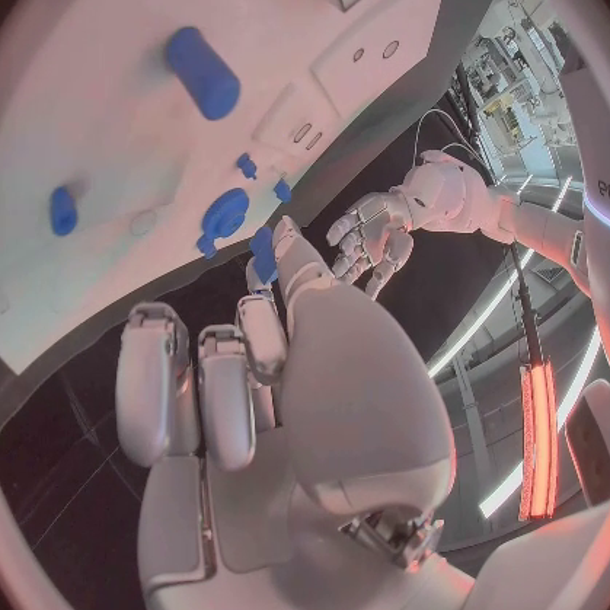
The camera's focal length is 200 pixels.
(1) Determine whether the point at column 163, row 120 or the point at column 382, row 216 is closer to the camera.
[A] the point at column 163, row 120
[B] the point at column 382, row 216
Solution: [A]
(2) Estimate, in the real 3D scene, the distance from the point at column 421, row 306 to the point at column 163, row 120.
[A] 194.6 centimeters
[B] 135.9 centimeters
[C] 94.9 centimeters
Solution: [B]
(3) How far back from the lens is the point at column 421, row 306?
[A] 114.2 centimeters
[B] 228.9 centimeters
Solution: [A]
(4) If I drew a straight line from the point at column 420, row 259 to the point at column 382, row 216, how long would it be?
[A] 206.3 centimeters
[B] 103.2 centimeters
Solution: [B]
(5) Which is closer: the point at column 157, row 150, the point at column 420, row 259?
[A] the point at column 157, row 150
[B] the point at column 420, row 259
Solution: [A]
(6) Depth to the point at column 443, row 272, please.
[A] 109.5 centimeters
[B] 221.9 centimeters
Solution: [A]
(7) Between the point at column 460, row 309 and the point at column 443, row 272, what's the distance?
[A] 15.5 centimeters
[B] 29.3 centimeters
[C] 8.2 centimeters
[D] 4.4 centimeters
Solution: [B]
(8) what depth is the point at column 460, row 309 at
[A] 76.7 centimeters
[B] 51.2 centimeters
[C] 114.9 centimeters
[D] 172.1 centimeters
Solution: [C]
